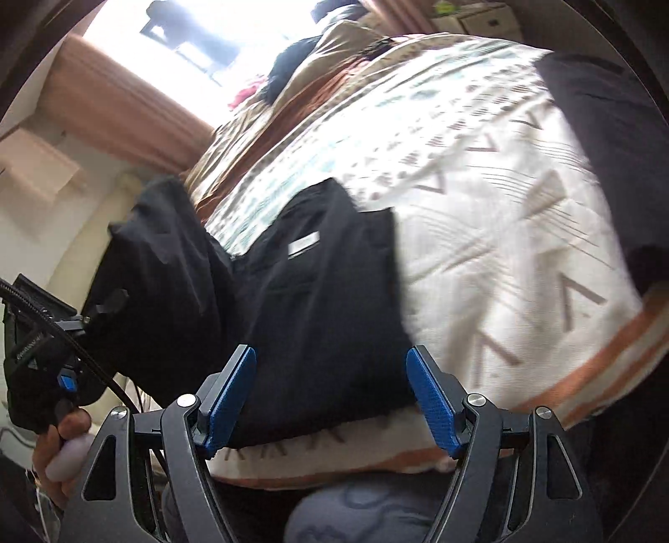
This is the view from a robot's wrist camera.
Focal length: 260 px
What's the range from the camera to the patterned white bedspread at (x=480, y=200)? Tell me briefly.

Around 206 mm.

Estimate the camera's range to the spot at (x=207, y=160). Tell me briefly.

Close to 1326 mm.

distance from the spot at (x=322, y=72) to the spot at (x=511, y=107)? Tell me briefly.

Approximately 861 mm.

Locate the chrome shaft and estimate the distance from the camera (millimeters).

I don't see any chrome shaft in this image.

